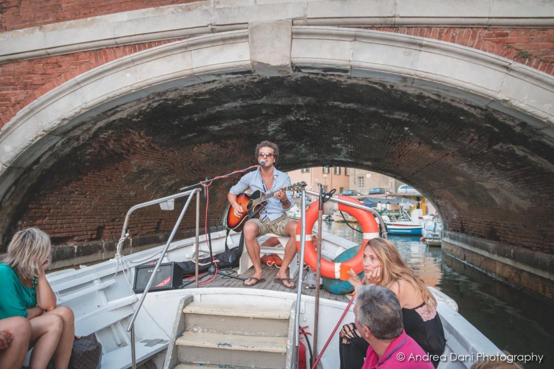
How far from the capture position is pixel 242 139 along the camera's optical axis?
8.05 meters

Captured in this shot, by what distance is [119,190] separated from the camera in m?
7.48

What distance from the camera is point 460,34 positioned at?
12.7ft

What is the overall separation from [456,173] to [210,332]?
284 inches

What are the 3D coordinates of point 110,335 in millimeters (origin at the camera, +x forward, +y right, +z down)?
(2918, -1458, 1322)

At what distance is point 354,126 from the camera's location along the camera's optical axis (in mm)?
6855

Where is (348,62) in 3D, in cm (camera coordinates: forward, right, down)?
(414, 89, -152)

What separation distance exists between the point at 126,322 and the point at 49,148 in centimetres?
354

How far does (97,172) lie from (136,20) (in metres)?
3.22

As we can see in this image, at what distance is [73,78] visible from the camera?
15.4ft

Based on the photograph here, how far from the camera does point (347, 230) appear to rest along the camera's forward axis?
79.4 feet

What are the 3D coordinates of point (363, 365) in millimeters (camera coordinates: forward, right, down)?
(1865, 485, 1012)

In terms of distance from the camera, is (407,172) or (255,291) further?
(407,172)

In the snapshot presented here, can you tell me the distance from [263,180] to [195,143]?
4183mm

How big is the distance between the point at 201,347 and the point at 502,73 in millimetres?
4100

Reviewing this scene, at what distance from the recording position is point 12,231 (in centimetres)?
569

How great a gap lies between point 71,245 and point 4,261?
5.09m

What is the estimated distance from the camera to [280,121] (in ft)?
22.5

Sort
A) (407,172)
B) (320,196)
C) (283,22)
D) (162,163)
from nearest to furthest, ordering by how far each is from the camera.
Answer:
(320,196) < (283,22) < (162,163) < (407,172)

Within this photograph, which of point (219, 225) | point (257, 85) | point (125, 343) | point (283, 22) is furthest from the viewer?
point (219, 225)

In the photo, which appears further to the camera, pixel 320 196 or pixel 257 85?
pixel 257 85

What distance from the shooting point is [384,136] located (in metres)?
7.09

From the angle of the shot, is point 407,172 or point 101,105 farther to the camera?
point 407,172
